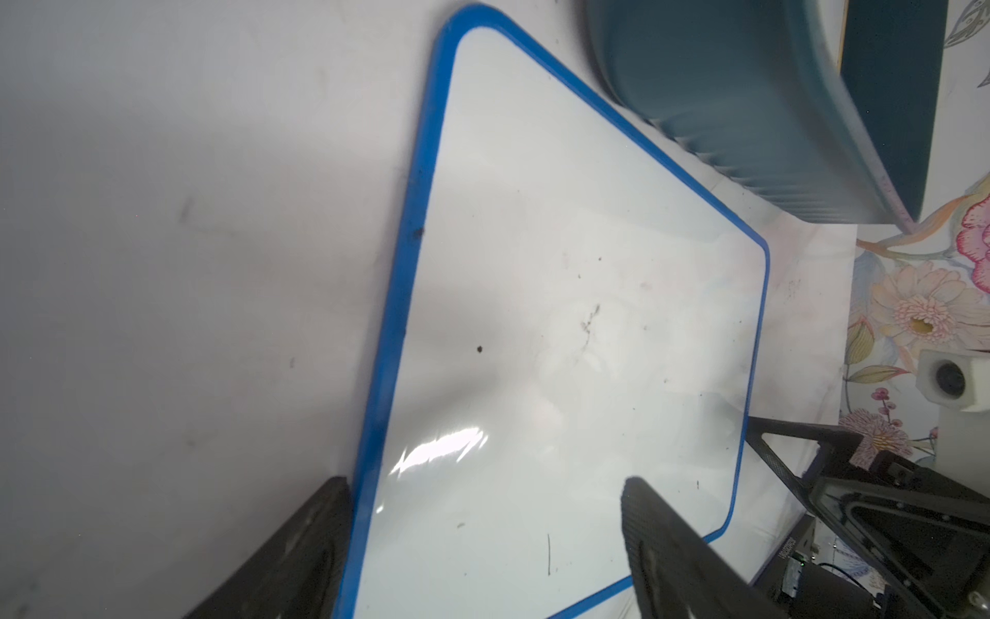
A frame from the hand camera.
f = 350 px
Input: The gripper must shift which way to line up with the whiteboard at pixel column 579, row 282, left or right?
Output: right
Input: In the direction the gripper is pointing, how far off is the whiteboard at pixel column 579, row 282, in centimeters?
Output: 7.2 centimeters
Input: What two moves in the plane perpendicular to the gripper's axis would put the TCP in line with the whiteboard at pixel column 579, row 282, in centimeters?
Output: right by 3.7 centimeters; up by 2.9 centimeters
